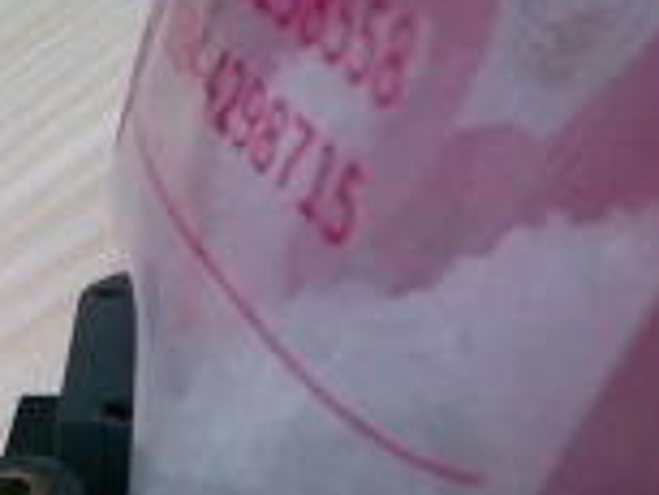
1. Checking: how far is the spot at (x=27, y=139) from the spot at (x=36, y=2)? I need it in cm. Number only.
5.3
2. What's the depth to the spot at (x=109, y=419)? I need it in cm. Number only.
8.6
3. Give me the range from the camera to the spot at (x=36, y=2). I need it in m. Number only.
0.241
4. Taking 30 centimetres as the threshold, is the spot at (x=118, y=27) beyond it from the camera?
no
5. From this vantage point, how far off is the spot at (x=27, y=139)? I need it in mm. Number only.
206
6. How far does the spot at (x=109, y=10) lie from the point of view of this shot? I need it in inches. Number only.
9.2
